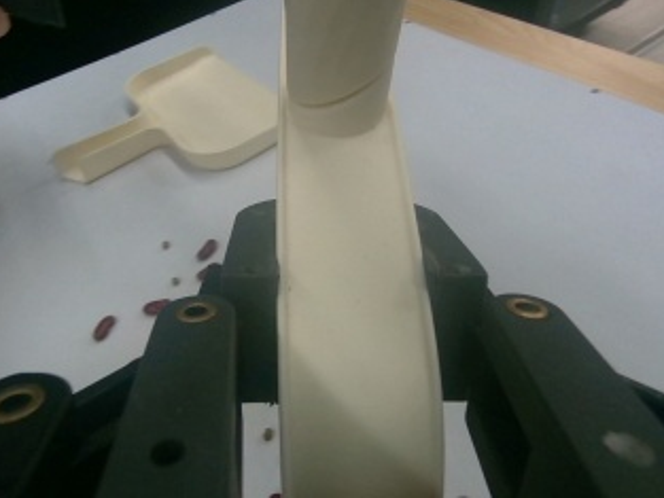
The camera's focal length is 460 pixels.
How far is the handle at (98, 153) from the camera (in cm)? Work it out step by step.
Actual size ≈ 8.1 cm
Opposite edges: (59, 173), (150, 128)
Size in the image = √((150 − 59)² + (173 − 128)²) = 102 px
Depth = focal length × actual size ÷ size in the image = 460 × 8.1 ÷ 102 = 36.5 cm
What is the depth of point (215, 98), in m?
0.414
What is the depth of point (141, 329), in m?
0.262
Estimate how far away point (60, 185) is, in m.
0.364
